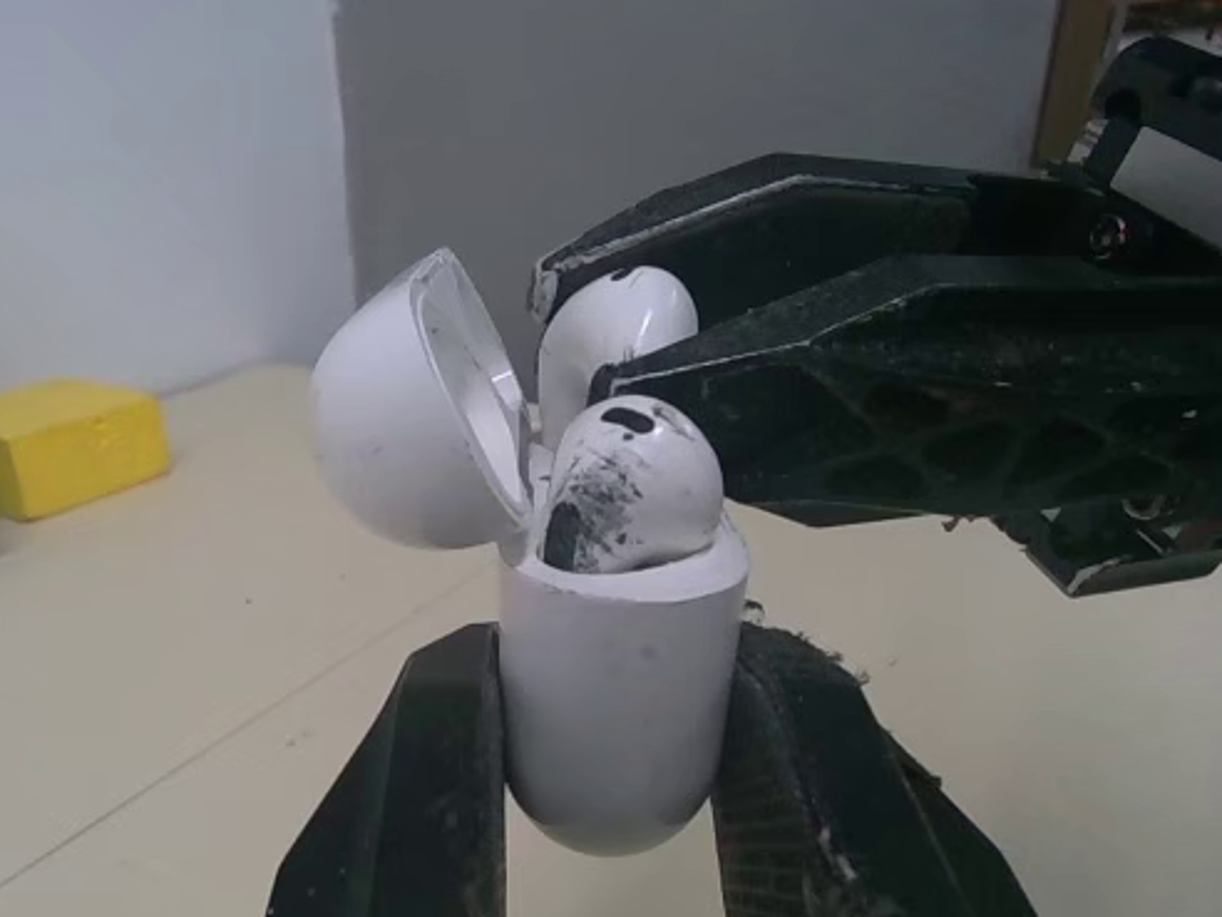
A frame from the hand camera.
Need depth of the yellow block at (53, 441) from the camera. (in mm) 528
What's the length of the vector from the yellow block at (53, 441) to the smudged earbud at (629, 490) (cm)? 53.1
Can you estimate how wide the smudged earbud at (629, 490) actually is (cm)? 1.3
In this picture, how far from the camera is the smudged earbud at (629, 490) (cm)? 7.3
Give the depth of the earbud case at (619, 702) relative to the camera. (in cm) 7.5
